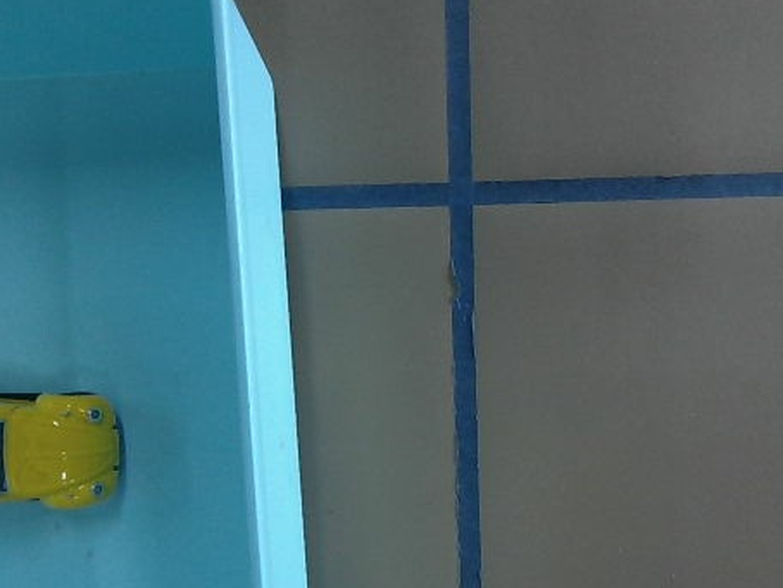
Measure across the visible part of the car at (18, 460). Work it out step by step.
Physical size ≈ 4.6 cm
Opposite edges: (18, 394), (18, 499)
Size in the image = 499 − 394 = 105 px
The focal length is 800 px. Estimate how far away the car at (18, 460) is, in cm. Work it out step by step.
Depth = focal length × physical size ÷ size in the image = 800 × 4.6 ÷ 105 = 35.0 cm
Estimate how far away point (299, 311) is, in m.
0.35
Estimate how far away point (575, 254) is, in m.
0.35
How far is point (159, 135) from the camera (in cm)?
34.6
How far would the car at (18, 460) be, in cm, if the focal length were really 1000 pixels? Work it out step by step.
Depth = focal length × physical size ÷ size in the image = 1000 × 4.6 ÷ 105 = 43.8 cm
